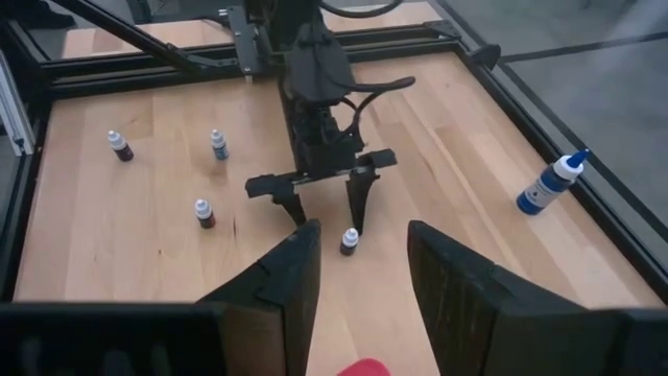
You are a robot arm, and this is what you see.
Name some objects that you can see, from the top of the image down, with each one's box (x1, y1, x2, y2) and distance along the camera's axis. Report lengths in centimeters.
- blue glue bottle: [211, 130, 229, 160], 45.7 cm
- small dropper bottle: [108, 131, 134, 162], 43.9 cm
- blue glue bottle: [517, 149, 590, 215], 40.8 cm
- small dropper bottle: [195, 199, 216, 229], 39.6 cm

